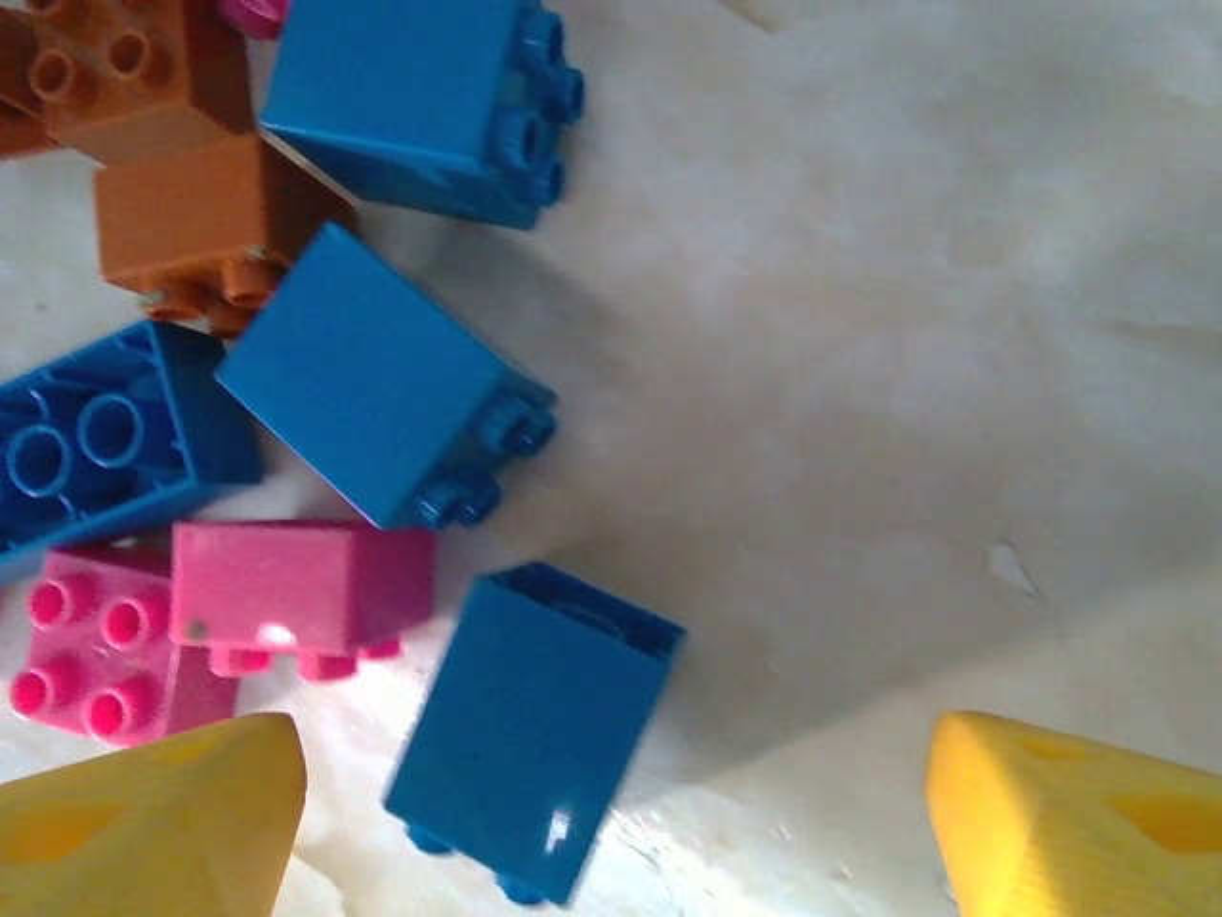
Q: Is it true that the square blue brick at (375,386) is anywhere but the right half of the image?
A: yes
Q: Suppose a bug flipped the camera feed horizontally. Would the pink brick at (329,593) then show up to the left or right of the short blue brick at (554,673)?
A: right
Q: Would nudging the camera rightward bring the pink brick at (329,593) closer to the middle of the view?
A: no
